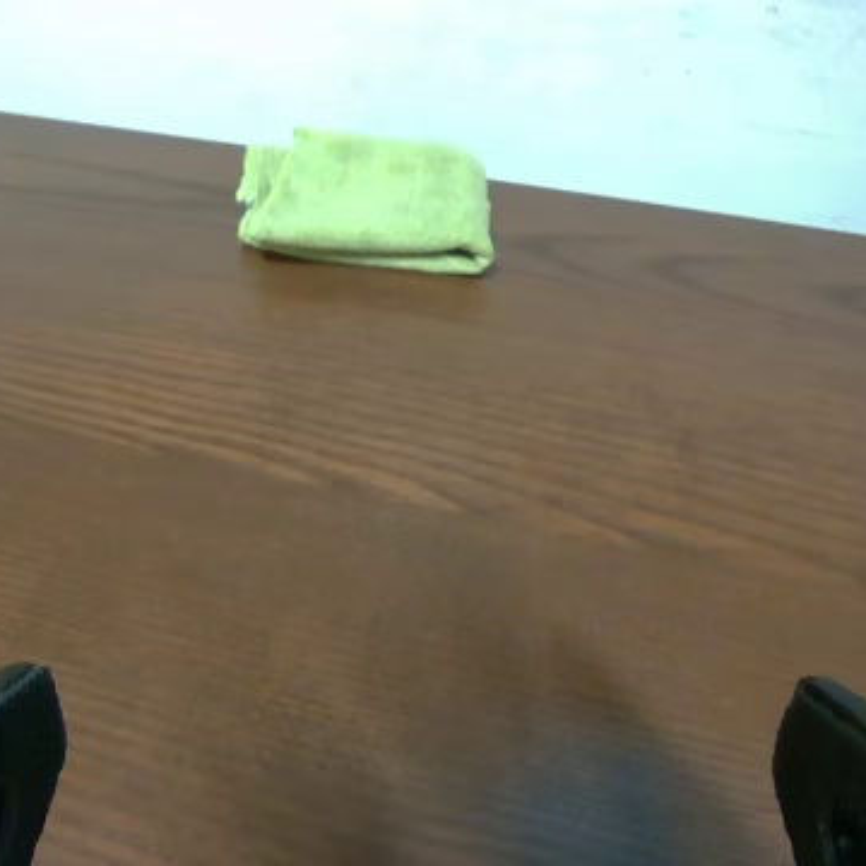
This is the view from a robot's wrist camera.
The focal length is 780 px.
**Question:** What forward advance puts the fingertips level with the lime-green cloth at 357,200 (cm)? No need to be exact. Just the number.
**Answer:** 41

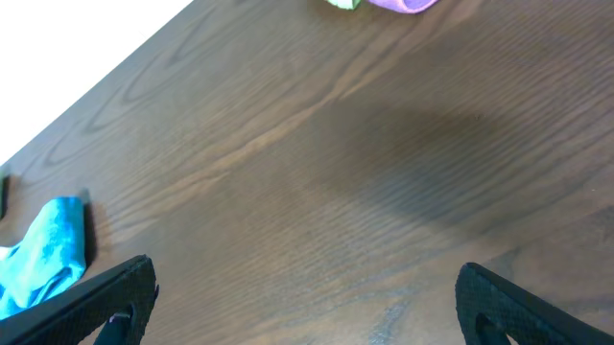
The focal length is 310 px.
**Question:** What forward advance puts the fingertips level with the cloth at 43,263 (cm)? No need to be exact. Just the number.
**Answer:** 22

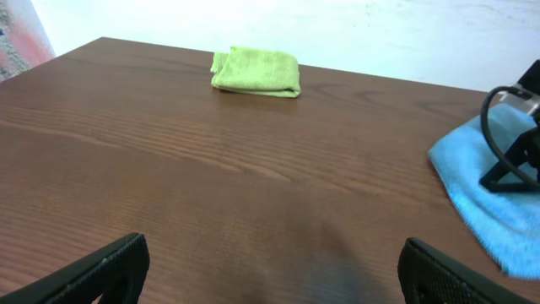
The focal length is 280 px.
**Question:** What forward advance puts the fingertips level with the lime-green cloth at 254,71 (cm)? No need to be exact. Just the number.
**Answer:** 42

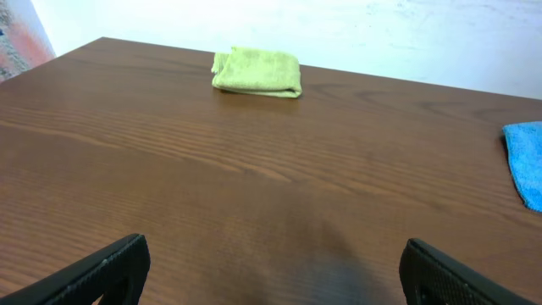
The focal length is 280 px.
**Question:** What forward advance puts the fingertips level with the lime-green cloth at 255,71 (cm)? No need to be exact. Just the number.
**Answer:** 42

